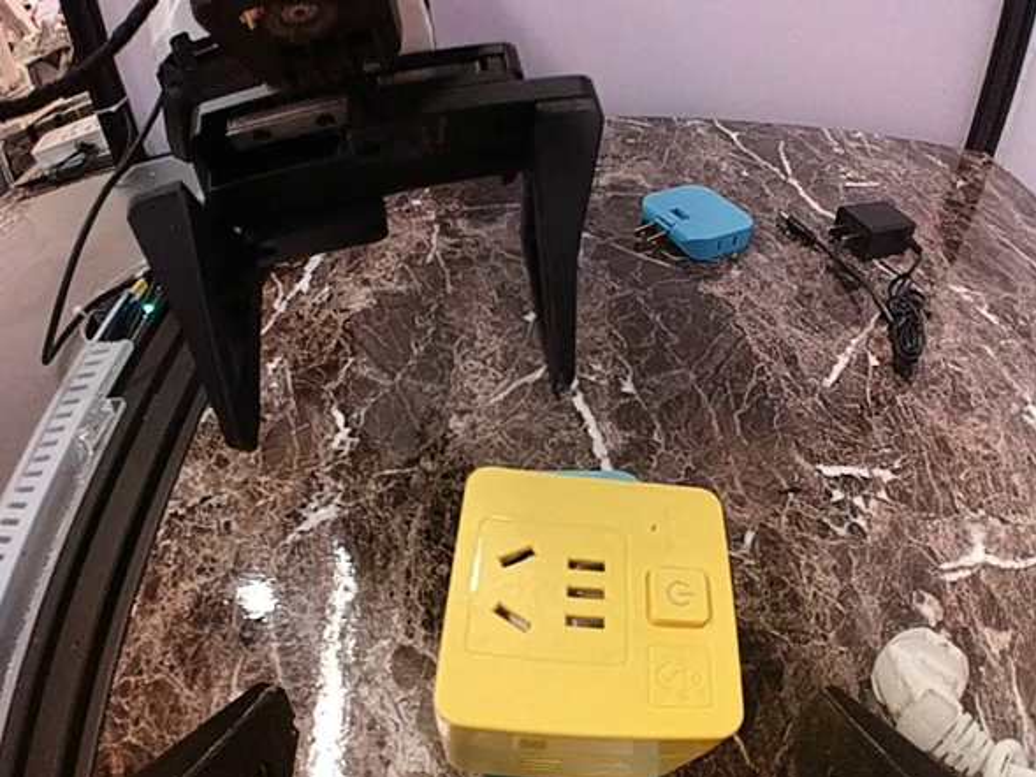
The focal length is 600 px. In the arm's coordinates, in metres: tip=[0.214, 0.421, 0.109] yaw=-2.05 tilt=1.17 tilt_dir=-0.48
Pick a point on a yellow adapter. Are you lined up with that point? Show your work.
Yellow adapter: at (588, 660)
Spot straight below the gripper: (548, 738)
Gap right in the picture ≈ 0.008 m
Gap up in the picture ≈ 0.015 m
Picture right, in the arm's axes = (cos(yaw), sin(yaw)) = (cos(-2.05), sin(-2.05)) = (-0.461, -0.887)
Picture up, in the arm's axes = (-sin(yaw), cos(yaw)) = (0.887, -0.461)
Move = gap right · picture right + gap up · picture up = 0.008 · (-0.461, -0.887) + 0.015 · (0.887, -0.461) = (0.010, -0.014) m
Target = tip + move = (0.214, 0.421) + (0.010, -0.014) = (0.224, 0.407) m
Length of the move = √(0.010² + (-0.014)²) = 0.017 m
Lined up (within 0.02 m)? 0.017 < 0.02, so yes
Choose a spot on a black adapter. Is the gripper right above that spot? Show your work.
Black adapter: at (873, 229)
Spot straight below the gripper: (548, 738)
Gap right in the picture ≈ 0.212 m
Gap up in the picture ≈ 0.297 m
Picture right, in the arm's axes = (cos(yaw), sin(yaw)) = (cos(-2.05), sin(-2.05)) = (-0.461, -0.887)
Picture up, in the arm's axes = (-sin(yaw), cos(yaw)) = (0.887, -0.461)
Move = gap right · picture right + gap up · picture up = 0.212 · (-0.461, -0.887) + 0.297 · (0.887, -0.461) = (0.166, -0.325) m
Target = tip + move = (0.214, 0.421) + (0.166, -0.325) = (0.380, 0.096) m
Length of the move = √(0.166² + (-0.325)²) = 0.365 m
Lined up (within 0.02 m)? 0.365 ≥ 0.02, so no
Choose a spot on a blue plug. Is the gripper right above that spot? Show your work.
Blue plug: at (709, 227)
Spot straight below the gripper: (548, 738)
Gap right in the picture ≈ 0.100 m
Gap up in the picture ≈ 0.300 m
Picture right, in the arm's axes = (cos(yaw), sin(yaw)) = (cos(-2.05), sin(-2.05)) = (-0.461, -0.887)
Picture up, in the arm's axes = (-sin(yaw), cos(yaw)) = (0.887, -0.461)
Move = gap right · picture right + gap up · picture up = 0.100 · (-0.461, -0.887) + 0.300 · (0.887, -0.461) = (0.220, -0.227) m
Target = tip + move = (0.214, 0.421) + (0.220, -0.227) = (0.434, 0.194) m
Length of the move = √(0.220² + (-0.227)²) = 0.316 m
Lined up (within 0.02 m)? 0.316 ≥ 0.02, so no
